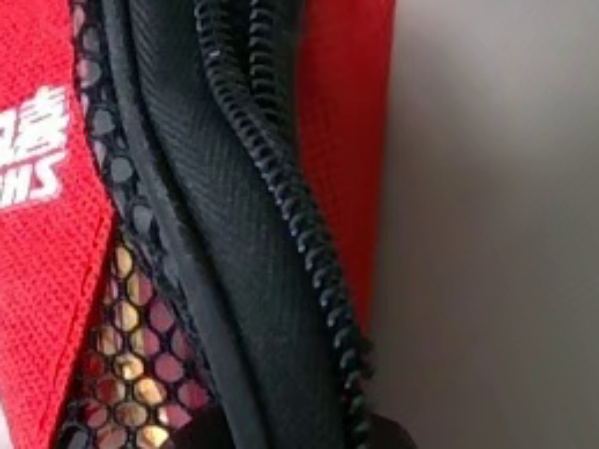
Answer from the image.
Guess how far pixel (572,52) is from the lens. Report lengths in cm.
10.5

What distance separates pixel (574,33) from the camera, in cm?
10.5

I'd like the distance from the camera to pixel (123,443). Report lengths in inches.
3.9

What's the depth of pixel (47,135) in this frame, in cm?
11.4

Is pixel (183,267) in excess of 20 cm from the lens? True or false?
false

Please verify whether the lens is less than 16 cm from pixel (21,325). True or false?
true

